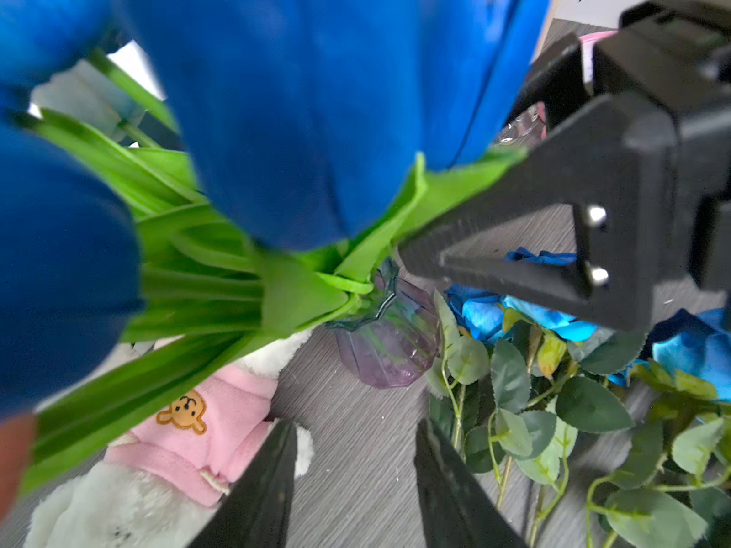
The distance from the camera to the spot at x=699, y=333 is 19 cm.
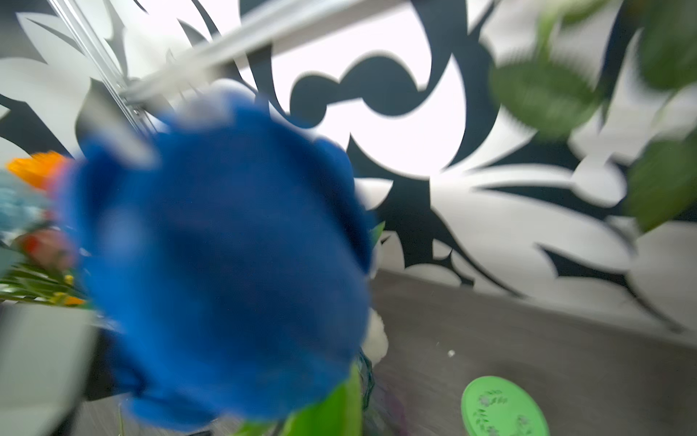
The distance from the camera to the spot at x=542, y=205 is 30 cm.
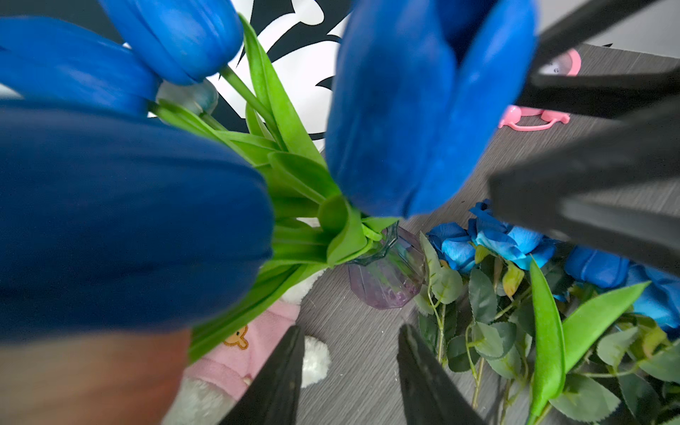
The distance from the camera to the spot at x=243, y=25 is 10 cm.
